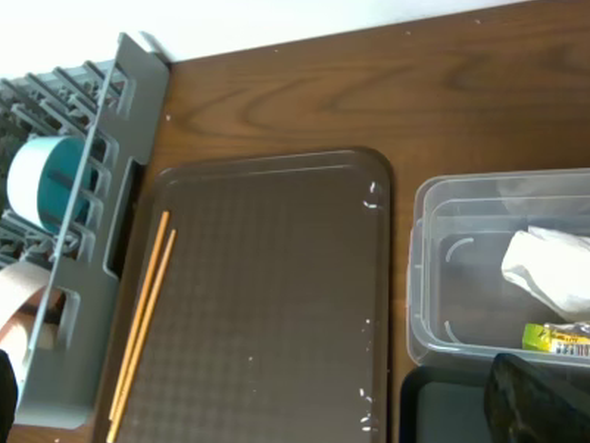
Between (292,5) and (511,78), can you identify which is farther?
(292,5)

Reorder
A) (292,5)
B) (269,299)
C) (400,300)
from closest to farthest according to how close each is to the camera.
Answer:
(400,300) → (269,299) → (292,5)

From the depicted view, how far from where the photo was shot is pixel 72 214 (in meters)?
0.49

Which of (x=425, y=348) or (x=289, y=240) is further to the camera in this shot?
(x=289, y=240)

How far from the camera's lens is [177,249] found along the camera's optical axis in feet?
1.78

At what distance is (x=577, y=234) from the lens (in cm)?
42.9

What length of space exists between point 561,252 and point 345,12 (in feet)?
1.15

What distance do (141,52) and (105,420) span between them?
1.481 ft

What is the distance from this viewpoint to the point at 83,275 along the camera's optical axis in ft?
1.64

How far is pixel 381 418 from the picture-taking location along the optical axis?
416 mm

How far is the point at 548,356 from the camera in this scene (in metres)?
0.38

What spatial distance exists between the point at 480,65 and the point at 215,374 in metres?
0.42

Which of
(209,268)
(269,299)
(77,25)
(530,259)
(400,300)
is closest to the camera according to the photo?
(530,259)

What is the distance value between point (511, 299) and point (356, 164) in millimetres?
196

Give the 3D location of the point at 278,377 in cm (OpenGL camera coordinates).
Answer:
(-1.7, -14.9, -45.6)

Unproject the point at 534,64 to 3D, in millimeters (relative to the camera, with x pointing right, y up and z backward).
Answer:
(239, 159, -504)

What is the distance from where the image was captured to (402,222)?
0.48 metres

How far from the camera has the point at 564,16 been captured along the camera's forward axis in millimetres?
513

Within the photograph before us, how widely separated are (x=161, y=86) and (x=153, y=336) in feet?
1.11

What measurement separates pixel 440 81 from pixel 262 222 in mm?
244

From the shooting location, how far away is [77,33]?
2.057 ft

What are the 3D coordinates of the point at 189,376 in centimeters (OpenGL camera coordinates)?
(-11.0, -15.9, -48.3)

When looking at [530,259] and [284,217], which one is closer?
[530,259]
